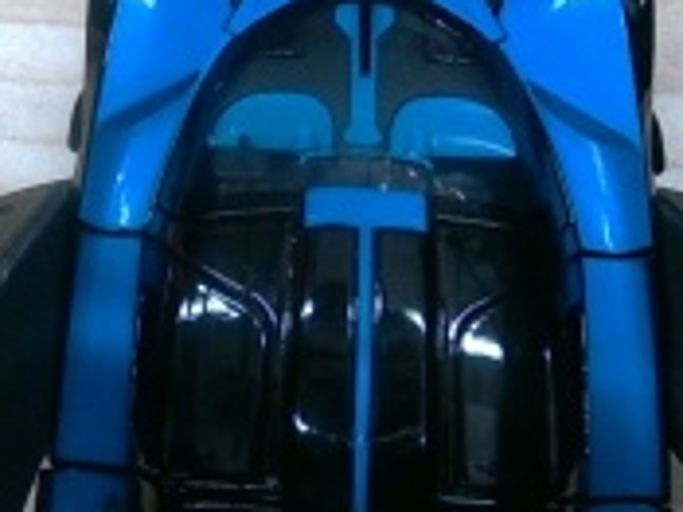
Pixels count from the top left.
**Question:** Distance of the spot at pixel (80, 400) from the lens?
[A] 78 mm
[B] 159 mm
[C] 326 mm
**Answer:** [A] 78 mm

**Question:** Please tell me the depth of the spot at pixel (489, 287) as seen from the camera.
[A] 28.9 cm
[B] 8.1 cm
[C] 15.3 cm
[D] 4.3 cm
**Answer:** [B] 8.1 cm

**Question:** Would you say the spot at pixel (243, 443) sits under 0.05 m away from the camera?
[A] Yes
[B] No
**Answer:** [B] No

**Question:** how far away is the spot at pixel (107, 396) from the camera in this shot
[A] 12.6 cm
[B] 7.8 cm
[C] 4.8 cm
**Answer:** [B] 7.8 cm

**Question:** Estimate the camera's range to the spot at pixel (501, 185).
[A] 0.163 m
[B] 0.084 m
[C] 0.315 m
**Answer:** [B] 0.084 m

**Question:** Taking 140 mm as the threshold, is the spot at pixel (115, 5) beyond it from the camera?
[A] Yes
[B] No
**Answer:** [B] No

